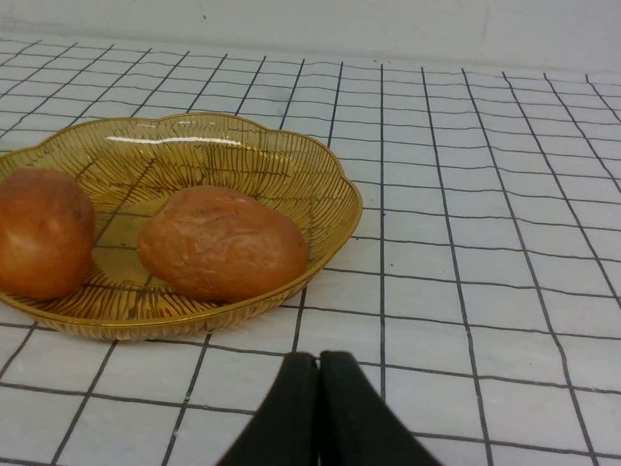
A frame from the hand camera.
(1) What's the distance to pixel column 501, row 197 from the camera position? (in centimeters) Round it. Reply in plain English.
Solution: From the viewpoint of this photo, pixel column 501, row 197 is 47 centimeters away.
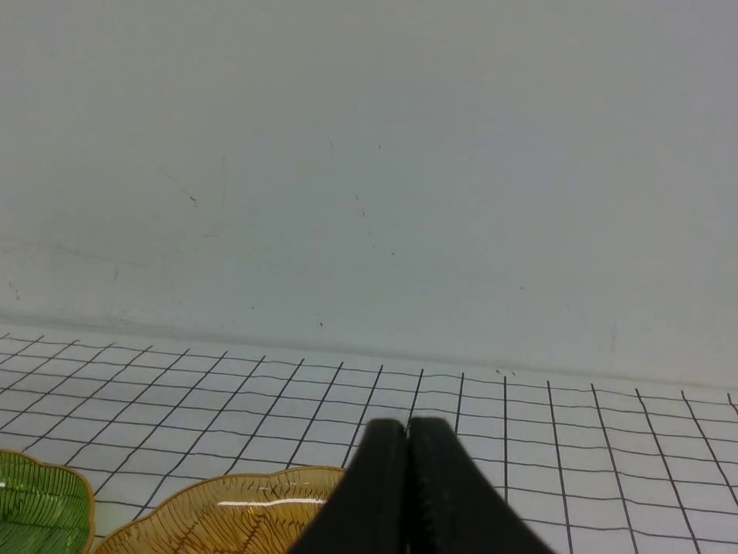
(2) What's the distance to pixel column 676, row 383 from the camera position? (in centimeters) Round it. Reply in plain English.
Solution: From the viewpoint of this photo, pixel column 676, row 383 is 78 centimeters away.
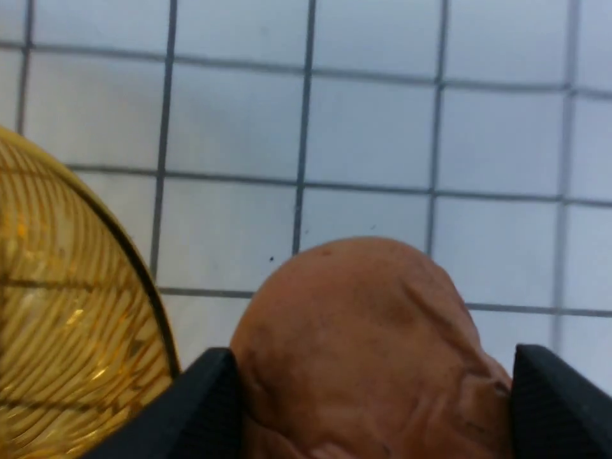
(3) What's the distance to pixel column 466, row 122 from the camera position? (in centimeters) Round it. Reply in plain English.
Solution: From the viewpoint of this photo, pixel column 466, row 122 is 20 centimeters away.
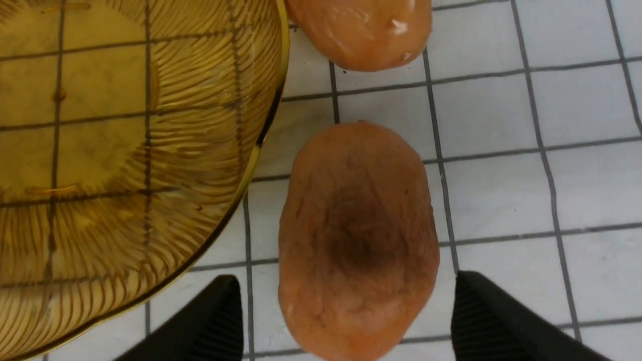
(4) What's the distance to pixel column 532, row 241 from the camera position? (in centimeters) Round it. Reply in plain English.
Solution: From the viewpoint of this photo, pixel column 532, row 241 is 21 centimeters away.
